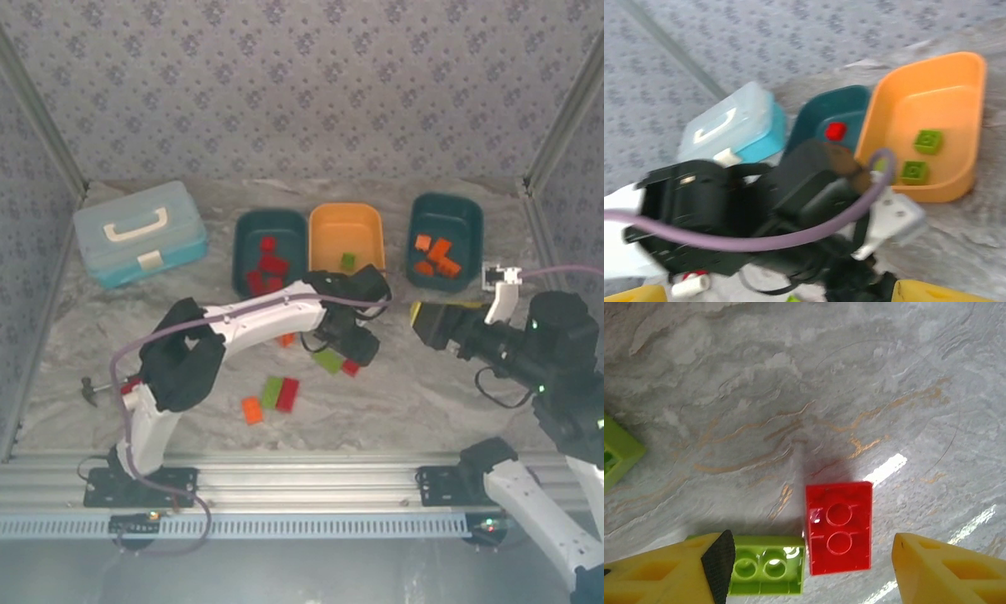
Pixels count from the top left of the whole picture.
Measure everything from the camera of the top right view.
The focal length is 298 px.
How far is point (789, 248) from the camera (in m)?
0.246
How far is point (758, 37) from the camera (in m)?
0.775
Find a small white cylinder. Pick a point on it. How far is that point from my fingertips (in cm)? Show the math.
Where the fingertips would meet: at (779, 296), depth ≈ 9.3 cm
Small white cylinder: at (691, 284), depth ≈ 61.0 cm
Forward = object depth - fingertip depth = 61.0 - 9.3 = 51.7 cm
Right of the fingertips ≈ -17.5 cm
Down from the fingertips ≈ 17.3 cm
Distance = √(forward² + right² + down²) = √(51.7² + (-17.5)² + 17.3²) = 57.3 cm
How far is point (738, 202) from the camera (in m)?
0.236
